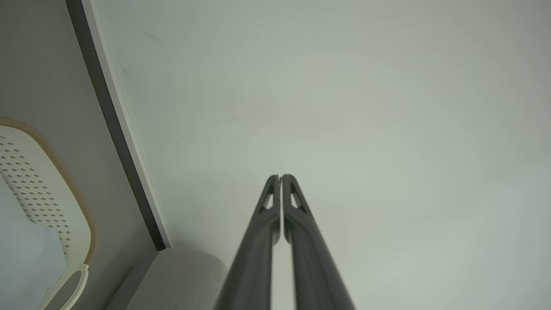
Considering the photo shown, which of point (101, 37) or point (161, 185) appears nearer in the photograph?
point (101, 37)

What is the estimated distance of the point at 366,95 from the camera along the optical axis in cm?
57.3

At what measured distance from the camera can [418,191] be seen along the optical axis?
710mm

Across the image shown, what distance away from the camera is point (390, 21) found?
0.488 metres

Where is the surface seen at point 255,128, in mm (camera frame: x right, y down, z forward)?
(-61, -104, 631)

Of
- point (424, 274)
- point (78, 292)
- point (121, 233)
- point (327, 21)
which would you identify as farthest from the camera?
point (424, 274)

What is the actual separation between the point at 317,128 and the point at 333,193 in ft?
0.798

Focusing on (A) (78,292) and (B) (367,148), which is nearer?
(A) (78,292)

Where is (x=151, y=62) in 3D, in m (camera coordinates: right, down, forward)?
(-0.327, -0.268, 0.550)

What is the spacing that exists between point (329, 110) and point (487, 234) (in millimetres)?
802

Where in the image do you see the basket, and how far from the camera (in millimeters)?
(52,185), 360 millimeters

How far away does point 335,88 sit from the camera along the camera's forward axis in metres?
0.567

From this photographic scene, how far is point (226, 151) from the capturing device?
671 mm

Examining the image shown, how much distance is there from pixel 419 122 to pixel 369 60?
0.233 metres

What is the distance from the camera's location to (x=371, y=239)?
0.829m

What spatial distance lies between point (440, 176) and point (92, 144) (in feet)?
3.435

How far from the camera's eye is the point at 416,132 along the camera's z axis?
615mm

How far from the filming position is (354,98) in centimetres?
57.8
